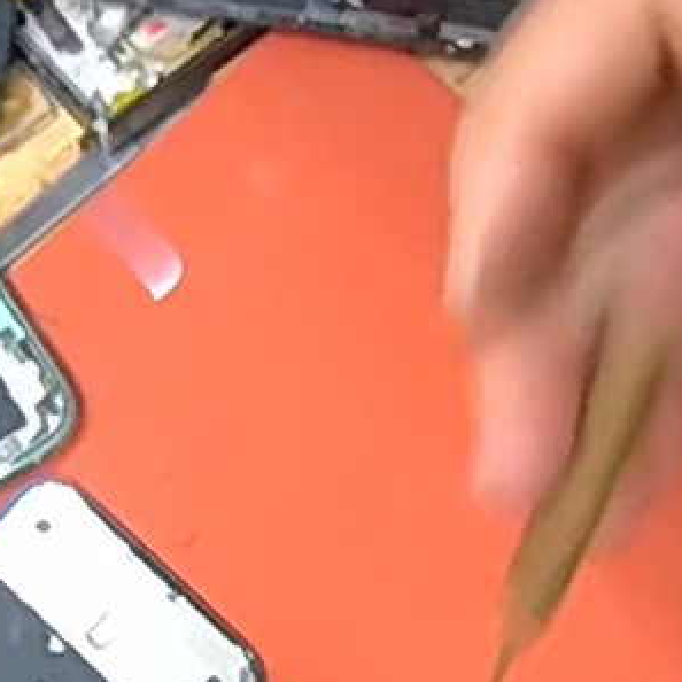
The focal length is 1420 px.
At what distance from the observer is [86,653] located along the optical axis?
306mm

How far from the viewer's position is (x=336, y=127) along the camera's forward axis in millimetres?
349

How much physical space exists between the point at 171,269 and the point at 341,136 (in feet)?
0.174

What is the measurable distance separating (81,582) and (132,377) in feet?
0.162

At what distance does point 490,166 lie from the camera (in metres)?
0.165

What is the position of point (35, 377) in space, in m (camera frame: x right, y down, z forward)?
(-0.071, 0.009, 0.323)

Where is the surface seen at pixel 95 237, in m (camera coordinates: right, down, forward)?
(-0.060, -0.025, 0.340)

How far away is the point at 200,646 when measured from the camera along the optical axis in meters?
0.310

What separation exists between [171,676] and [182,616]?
0.014 metres

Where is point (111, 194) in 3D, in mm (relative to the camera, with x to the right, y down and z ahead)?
(-56, -36, 344)

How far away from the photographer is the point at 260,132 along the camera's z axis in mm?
351

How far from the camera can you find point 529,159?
6.38 inches

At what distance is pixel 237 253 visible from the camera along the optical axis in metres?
0.341

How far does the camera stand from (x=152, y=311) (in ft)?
1.098

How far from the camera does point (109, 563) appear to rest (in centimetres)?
31.5

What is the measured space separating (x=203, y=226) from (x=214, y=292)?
0.018m
